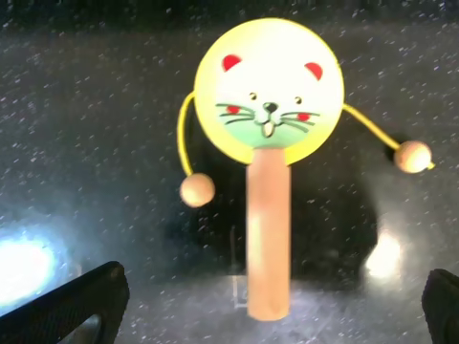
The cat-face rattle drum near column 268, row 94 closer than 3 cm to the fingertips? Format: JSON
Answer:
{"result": false}
